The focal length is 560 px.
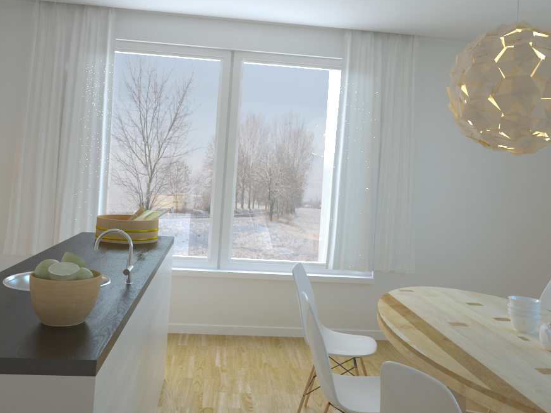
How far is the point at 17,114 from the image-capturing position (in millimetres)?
4610

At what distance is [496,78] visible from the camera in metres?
2.40

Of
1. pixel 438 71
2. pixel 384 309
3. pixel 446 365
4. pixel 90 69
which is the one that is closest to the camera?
pixel 446 365

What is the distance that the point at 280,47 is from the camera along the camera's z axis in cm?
479

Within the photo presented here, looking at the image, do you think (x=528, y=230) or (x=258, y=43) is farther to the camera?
(x=528, y=230)

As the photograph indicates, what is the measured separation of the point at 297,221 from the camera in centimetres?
501

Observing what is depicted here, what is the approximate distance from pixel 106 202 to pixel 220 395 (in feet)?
6.34

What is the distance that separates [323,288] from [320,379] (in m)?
2.49

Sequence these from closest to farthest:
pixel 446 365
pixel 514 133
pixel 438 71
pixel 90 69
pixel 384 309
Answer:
pixel 446 365
pixel 514 133
pixel 384 309
pixel 90 69
pixel 438 71

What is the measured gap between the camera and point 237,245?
4969 mm

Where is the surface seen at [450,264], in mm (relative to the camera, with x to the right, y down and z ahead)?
(1570, 521, 5081)

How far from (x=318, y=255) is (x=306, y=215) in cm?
38

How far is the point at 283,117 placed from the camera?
16.2 feet

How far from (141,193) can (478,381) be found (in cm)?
344

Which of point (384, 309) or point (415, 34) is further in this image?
point (415, 34)

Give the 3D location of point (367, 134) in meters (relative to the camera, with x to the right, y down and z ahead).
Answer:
(0.80, -0.63, 4.84)

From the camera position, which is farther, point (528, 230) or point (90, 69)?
point (528, 230)

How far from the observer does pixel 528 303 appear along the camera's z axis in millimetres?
2745

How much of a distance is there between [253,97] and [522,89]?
9.36 feet

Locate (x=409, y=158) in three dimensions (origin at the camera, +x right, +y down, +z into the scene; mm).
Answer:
(1181, -427, 4916)

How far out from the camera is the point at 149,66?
4.78m

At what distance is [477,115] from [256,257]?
9.29 feet

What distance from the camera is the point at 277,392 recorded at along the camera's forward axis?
3.75 meters
